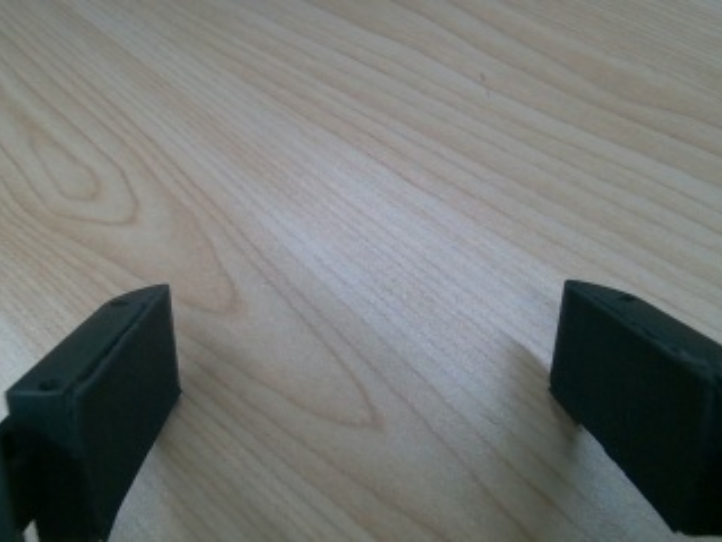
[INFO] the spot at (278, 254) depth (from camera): 4.6 in
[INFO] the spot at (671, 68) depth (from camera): 6.3 in
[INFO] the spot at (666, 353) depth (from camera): 2.6 in
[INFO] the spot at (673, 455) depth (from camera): 2.6 in
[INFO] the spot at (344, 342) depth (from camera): 4.2 in
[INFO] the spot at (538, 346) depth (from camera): 4.3 in
